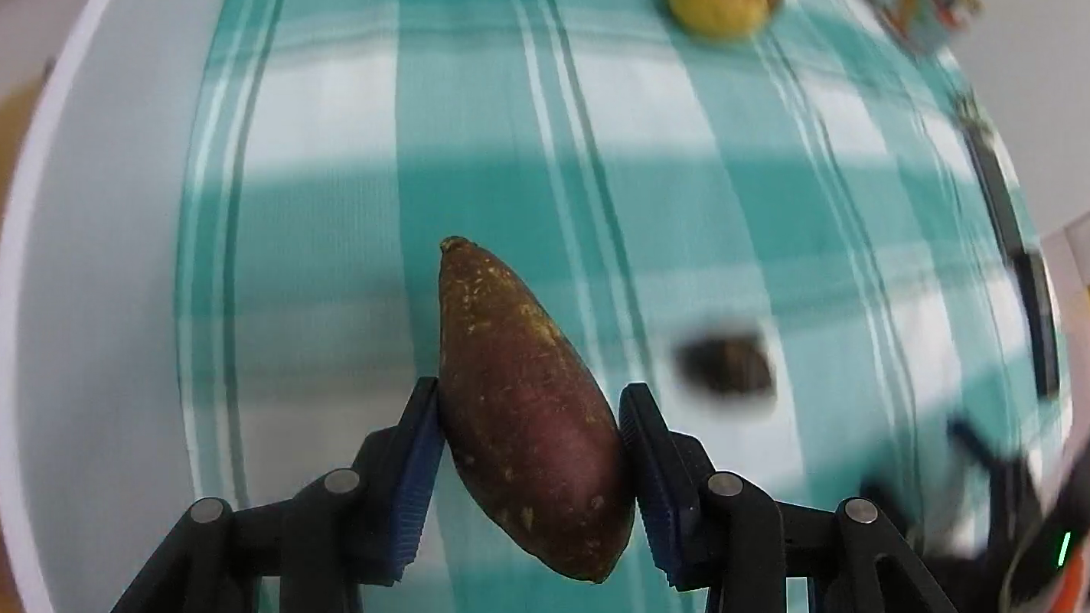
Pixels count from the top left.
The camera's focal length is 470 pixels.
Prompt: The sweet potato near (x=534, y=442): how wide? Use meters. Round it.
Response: The sweet potato near (x=534, y=442): about 0.04 meters.

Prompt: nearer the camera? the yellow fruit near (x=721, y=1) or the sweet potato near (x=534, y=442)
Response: The sweet potato is nearer the lens.

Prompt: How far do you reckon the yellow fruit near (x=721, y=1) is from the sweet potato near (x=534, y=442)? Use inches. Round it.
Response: Just about 11 inches.

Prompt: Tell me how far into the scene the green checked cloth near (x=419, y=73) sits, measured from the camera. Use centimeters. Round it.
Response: Around 22 centimeters.

